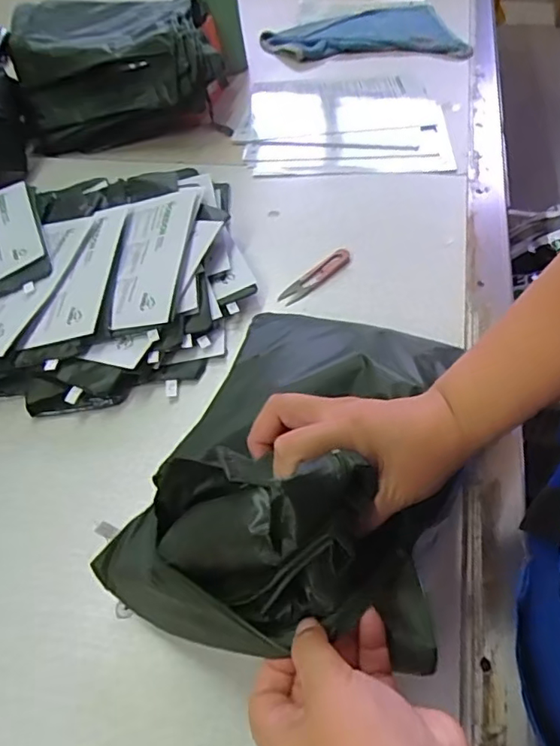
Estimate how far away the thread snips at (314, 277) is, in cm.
63.5
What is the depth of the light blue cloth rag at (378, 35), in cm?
117.7
